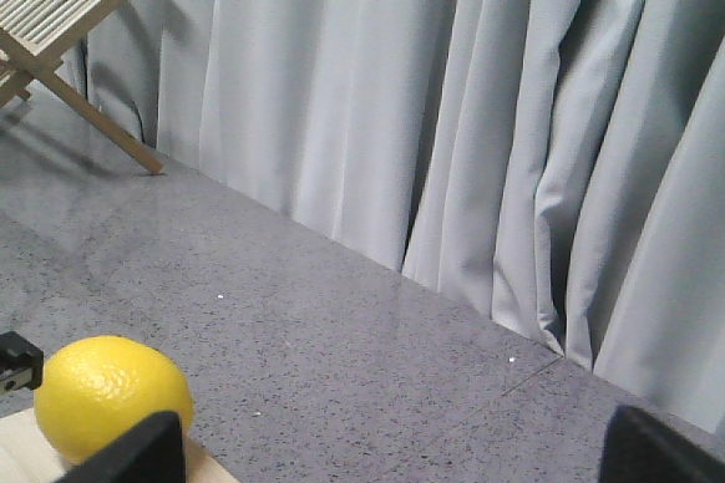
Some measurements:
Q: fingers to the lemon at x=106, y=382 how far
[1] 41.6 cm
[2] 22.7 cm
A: 2
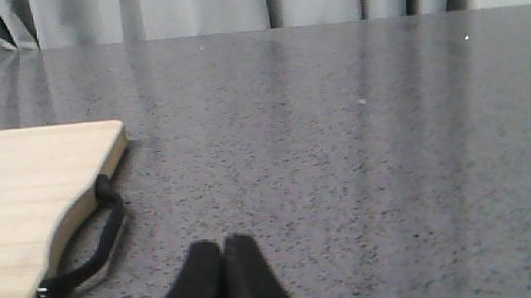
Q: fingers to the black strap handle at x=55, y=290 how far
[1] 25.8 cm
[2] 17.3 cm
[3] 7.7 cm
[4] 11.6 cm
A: 2
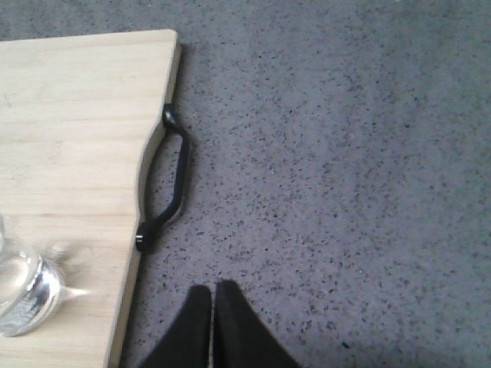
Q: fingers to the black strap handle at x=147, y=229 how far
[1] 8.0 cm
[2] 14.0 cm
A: 2
